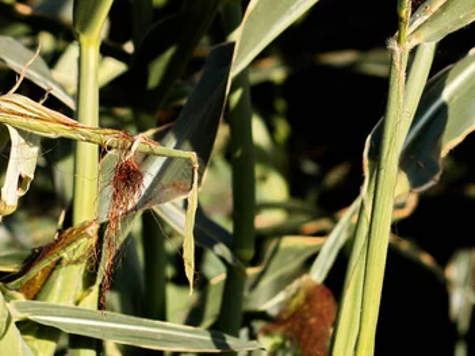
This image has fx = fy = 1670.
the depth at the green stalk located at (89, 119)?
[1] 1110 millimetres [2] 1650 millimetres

1

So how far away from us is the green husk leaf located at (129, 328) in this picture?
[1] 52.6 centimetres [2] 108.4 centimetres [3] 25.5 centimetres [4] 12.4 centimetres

2

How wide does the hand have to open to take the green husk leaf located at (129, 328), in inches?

0.7 inches

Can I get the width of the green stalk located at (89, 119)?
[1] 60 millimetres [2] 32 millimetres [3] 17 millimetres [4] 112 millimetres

3

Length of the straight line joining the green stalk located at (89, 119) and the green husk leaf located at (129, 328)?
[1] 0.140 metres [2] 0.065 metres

1

